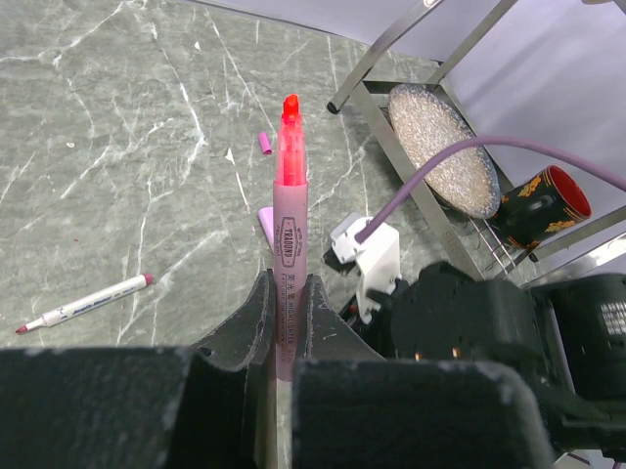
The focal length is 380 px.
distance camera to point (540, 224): 24.1 in
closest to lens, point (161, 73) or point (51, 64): point (51, 64)
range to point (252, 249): 17.8 in
